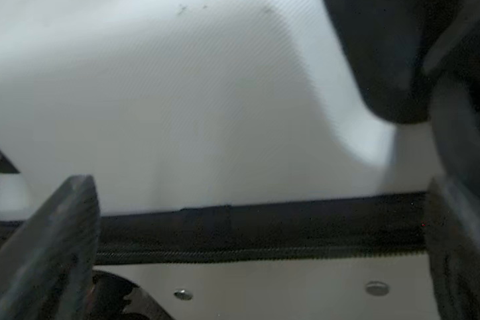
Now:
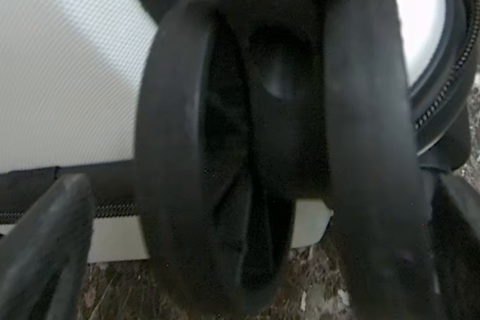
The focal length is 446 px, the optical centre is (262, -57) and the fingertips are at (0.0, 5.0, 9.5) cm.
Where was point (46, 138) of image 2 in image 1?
[228, 174]
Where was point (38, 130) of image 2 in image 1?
[224, 165]
